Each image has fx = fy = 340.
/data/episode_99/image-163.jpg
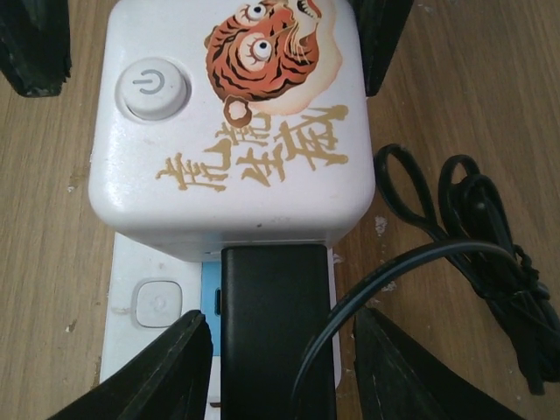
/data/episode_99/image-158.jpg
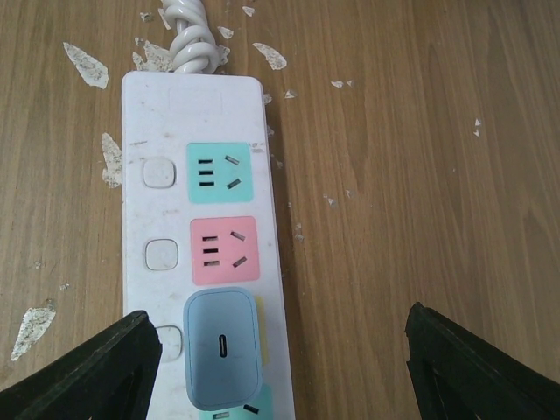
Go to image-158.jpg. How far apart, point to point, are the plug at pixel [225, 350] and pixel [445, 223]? 190 mm
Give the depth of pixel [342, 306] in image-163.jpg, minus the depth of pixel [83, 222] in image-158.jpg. -114 mm
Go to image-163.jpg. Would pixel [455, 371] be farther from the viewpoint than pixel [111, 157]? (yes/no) yes
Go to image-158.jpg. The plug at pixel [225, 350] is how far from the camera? 126 mm
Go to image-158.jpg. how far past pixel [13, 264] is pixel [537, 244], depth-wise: 89 mm
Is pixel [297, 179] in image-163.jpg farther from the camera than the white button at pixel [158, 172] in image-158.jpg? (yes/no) no
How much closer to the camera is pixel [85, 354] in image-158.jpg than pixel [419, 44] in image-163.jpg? 109 mm
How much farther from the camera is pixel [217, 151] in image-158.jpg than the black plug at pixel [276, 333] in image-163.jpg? 112 mm
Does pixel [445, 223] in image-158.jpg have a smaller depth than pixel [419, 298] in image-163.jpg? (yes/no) no
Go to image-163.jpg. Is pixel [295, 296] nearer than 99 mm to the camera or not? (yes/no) yes
